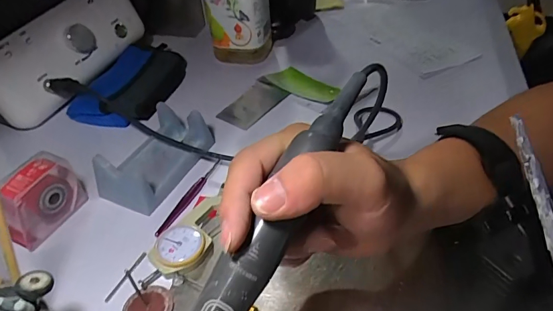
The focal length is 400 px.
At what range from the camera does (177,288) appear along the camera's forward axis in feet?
0.957

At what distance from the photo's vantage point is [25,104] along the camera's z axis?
1.402ft

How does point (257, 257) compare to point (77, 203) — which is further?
point (77, 203)

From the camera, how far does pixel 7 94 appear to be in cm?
41.6

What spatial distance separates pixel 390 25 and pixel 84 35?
48.4 centimetres

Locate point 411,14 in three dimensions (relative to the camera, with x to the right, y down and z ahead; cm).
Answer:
(24.6, -25.7, 73.5)

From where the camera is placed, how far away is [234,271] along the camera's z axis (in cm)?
18.3

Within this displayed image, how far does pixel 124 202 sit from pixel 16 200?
80 millimetres

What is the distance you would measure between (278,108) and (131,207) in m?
0.192

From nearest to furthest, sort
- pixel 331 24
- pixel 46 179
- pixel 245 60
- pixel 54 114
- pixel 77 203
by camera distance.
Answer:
pixel 46 179 < pixel 77 203 < pixel 54 114 < pixel 245 60 < pixel 331 24

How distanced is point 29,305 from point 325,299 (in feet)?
0.589

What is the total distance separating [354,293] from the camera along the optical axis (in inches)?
11.09

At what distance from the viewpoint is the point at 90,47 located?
19.14 inches

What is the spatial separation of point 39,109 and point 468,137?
423 mm

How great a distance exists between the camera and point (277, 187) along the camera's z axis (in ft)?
0.597

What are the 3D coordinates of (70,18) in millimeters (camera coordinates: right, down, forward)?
(-236, -157, 462)

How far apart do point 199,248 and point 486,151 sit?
0.704 feet

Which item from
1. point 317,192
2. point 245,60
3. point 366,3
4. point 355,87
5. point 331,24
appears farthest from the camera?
point 366,3

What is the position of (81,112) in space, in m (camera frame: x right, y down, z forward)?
(-0.216, -0.047, 0.447)

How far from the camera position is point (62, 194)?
13.30 inches

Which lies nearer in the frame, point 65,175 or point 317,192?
point 317,192

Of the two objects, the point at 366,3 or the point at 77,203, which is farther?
the point at 366,3

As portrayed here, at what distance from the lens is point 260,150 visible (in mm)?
211
